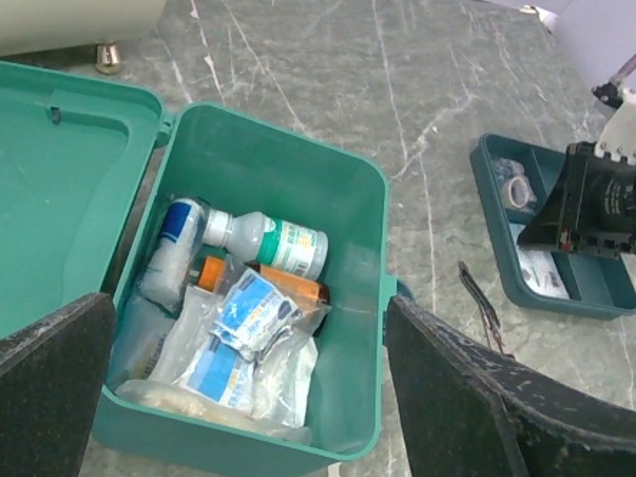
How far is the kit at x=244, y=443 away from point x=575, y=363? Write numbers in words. forty centimetres
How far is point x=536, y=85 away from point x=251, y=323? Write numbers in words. sixty-four centimetres
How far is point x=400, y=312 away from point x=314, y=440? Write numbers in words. twenty-six centimetres
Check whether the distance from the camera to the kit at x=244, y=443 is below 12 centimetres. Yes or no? no
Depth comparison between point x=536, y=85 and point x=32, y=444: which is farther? point x=536, y=85
